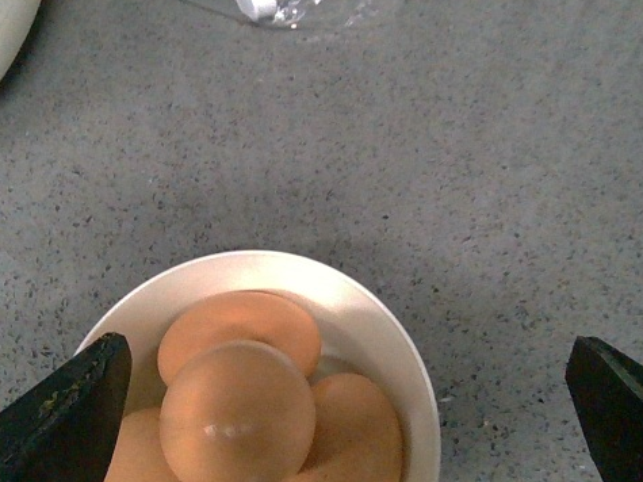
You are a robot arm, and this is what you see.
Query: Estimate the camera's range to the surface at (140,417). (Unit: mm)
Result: 172 mm
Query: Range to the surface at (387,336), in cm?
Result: 17.9 cm
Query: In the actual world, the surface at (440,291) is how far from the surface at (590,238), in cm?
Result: 7.8 cm
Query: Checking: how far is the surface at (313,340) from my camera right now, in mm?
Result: 185 mm
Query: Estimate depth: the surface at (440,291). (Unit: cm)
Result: 23.6 cm
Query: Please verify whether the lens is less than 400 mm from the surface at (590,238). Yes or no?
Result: Yes
